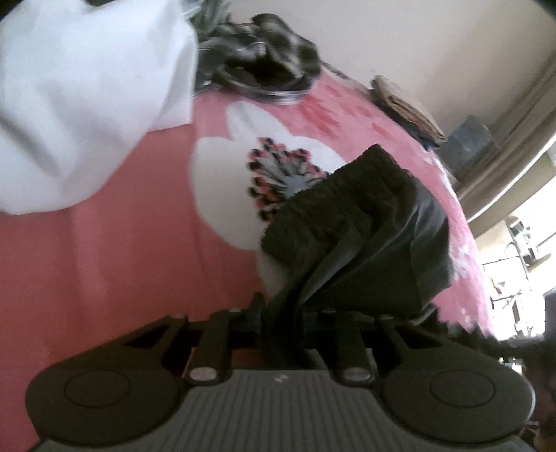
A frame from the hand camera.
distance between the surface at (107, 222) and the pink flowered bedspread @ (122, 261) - 3.0 cm
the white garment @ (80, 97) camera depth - 9.9 cm
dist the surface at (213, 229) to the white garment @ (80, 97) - 13.2 cm
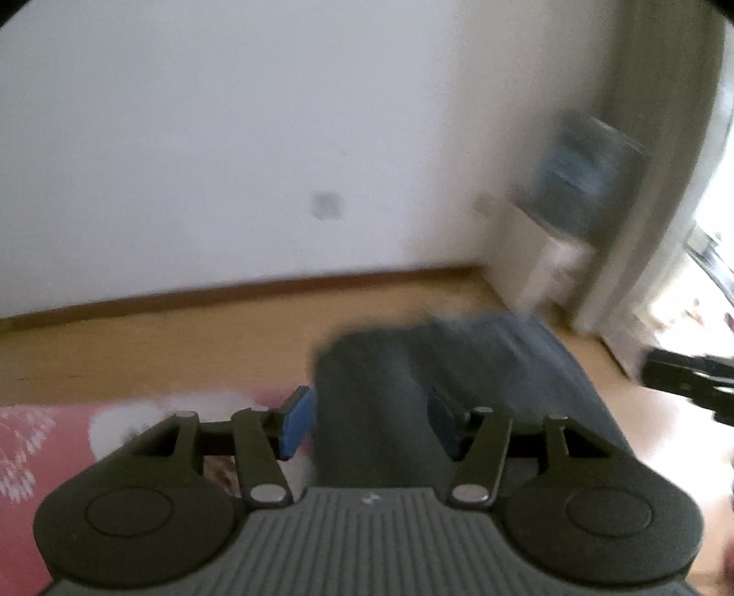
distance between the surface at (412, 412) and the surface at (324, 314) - 92.8 cm
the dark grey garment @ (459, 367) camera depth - 27.5 cm
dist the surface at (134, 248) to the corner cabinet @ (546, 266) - 140.6 cm
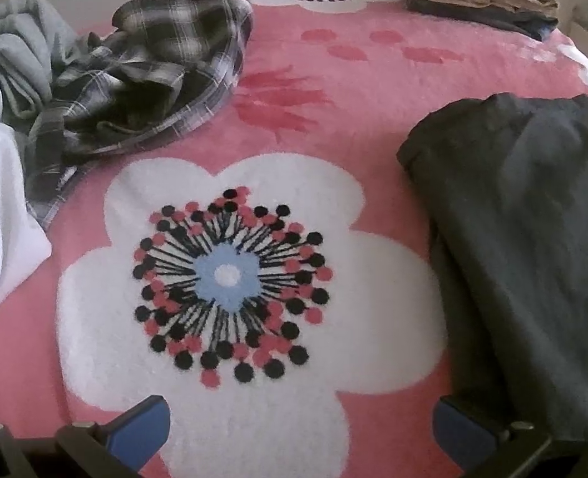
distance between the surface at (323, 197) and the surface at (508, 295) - 13.8 cm
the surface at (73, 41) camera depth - 36.4 cm
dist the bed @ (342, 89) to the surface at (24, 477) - 38.4 cm
